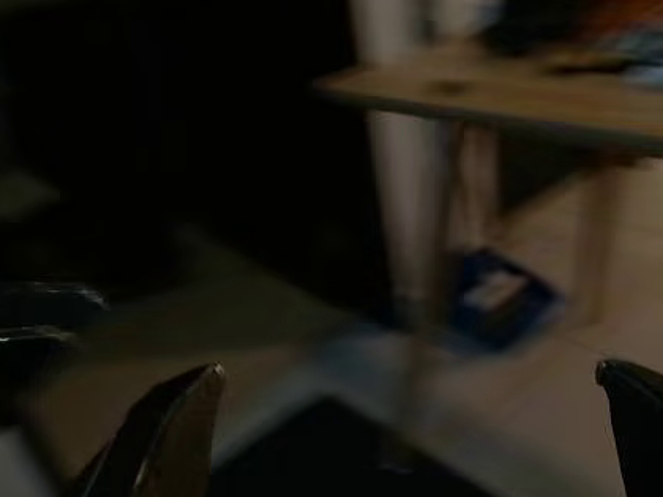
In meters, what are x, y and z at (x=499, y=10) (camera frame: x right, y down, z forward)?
(0.220, -0.312, 0.852)

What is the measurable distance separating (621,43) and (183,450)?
0.830 metres

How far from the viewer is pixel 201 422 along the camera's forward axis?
3.96 inches

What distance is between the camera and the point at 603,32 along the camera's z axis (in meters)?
0.819

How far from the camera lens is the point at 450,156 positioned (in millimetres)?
881

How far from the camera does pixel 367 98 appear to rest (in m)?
0.844

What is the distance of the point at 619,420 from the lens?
0.325 ft

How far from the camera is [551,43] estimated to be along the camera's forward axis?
0.840 meters

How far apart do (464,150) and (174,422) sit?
830 millimetres

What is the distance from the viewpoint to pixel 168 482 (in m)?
0.083

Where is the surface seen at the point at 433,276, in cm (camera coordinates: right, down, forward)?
(15.0, 4.2, 94.6)

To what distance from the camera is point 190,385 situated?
3.90 inches

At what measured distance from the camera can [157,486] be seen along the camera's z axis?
0.260 feet

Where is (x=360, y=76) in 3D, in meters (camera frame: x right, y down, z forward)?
(0.040, -0.236, 0.899)
